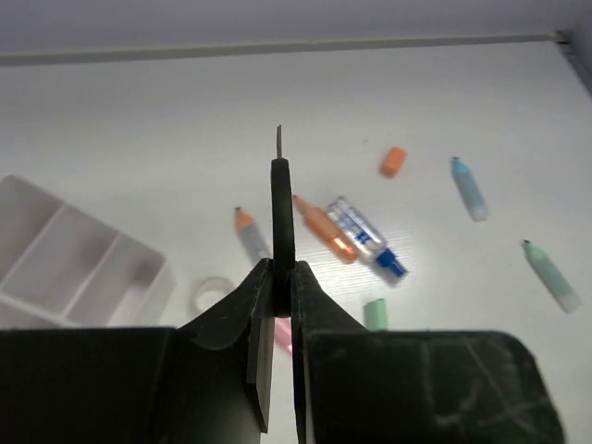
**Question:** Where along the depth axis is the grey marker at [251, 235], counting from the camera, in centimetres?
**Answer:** It's roughly 45cm from the lens.

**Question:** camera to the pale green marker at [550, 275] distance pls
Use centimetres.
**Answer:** Roughly 48cm.

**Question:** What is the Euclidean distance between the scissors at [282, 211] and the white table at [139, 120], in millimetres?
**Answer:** About 459mm, straight-line.

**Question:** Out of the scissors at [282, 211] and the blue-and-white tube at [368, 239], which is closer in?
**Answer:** The scissors.

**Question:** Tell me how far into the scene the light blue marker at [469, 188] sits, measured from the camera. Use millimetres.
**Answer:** Somewhere near 524mm.

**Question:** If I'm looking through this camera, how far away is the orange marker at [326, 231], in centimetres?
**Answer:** The camera is 46cm from the orange marker at [326, 231].

